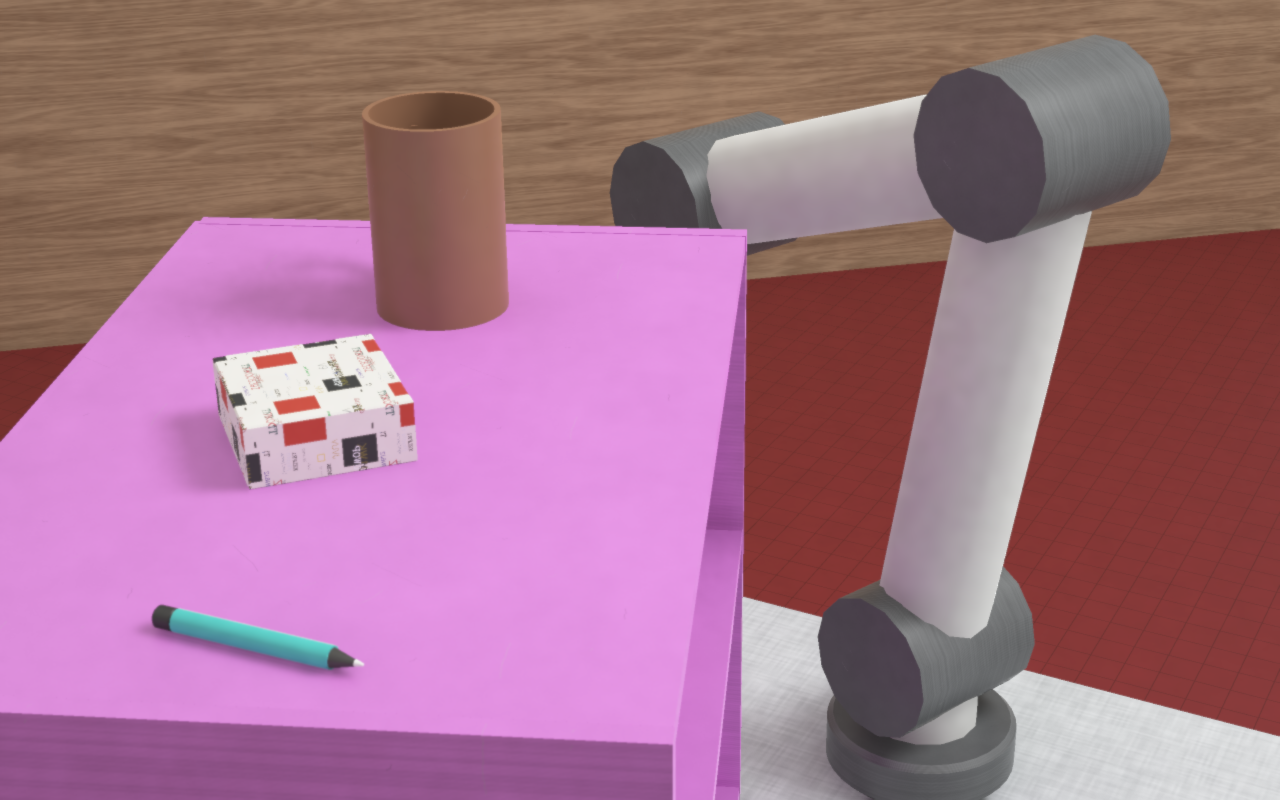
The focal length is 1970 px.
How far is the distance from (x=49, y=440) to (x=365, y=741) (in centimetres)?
28.6

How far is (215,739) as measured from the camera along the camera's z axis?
68.7 centimetres

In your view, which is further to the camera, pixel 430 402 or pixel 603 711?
pixel 430 402

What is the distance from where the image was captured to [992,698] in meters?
1.32

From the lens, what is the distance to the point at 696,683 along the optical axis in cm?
104.4

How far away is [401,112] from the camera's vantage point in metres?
1.01

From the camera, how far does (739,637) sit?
1.23 meters

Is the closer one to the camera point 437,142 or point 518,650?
point 518,650

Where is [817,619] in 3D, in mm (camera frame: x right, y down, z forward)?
(134, 165, 1484)

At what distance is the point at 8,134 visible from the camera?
12.518ft

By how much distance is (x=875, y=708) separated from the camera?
4.144 feet

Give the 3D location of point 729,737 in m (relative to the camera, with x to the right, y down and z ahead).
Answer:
(0.057, 0.216, 1.259)

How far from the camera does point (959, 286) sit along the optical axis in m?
1.12

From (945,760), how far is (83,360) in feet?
1.99

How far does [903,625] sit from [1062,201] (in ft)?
1.02

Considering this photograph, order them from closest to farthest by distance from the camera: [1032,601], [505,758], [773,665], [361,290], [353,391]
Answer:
[505,758] < [353,391] < [361,290] < [773,665] < [1032,601]

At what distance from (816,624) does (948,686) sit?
25.0 cm
